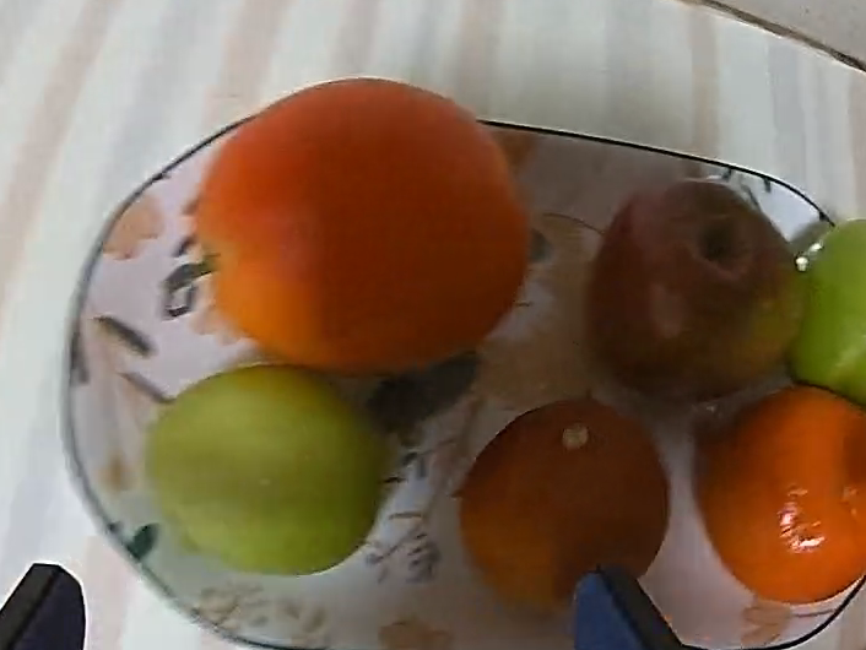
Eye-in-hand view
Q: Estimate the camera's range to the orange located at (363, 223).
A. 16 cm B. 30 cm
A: A
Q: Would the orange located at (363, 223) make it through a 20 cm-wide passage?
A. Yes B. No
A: A
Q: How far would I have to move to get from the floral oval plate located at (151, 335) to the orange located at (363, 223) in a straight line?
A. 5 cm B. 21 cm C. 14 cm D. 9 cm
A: D
